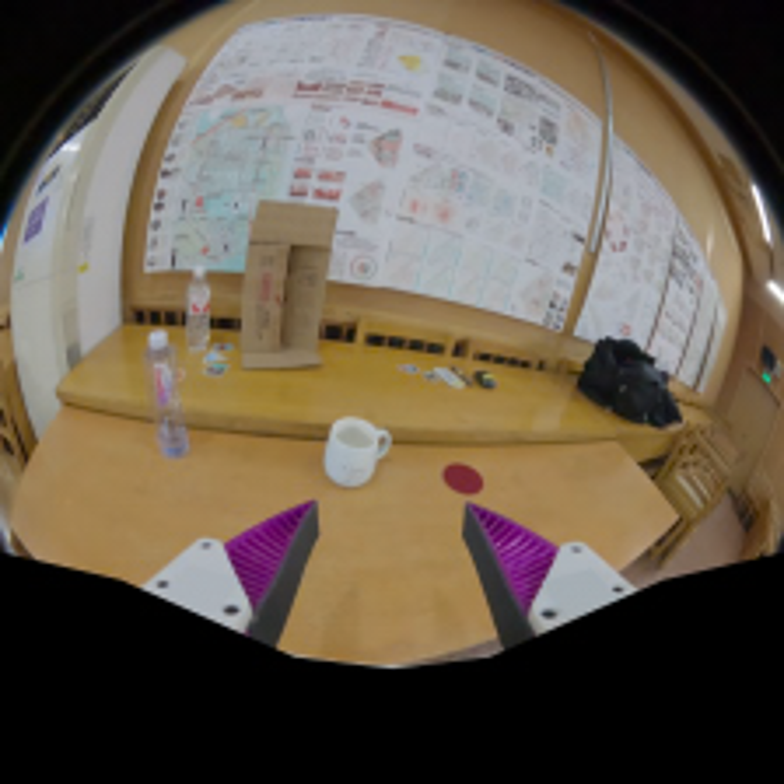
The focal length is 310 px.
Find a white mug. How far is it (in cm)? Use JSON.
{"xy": [355, 449], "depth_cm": 47.2}
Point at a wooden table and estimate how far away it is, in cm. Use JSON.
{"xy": [211, 491], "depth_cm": 42.3}
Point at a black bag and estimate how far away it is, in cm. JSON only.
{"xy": [631, 379], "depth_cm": 92.9}
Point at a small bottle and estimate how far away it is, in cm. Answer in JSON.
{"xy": [201, 323], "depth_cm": 67.5}
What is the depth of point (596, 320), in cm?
121.6
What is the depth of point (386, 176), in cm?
77.0
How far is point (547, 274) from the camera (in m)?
1.045
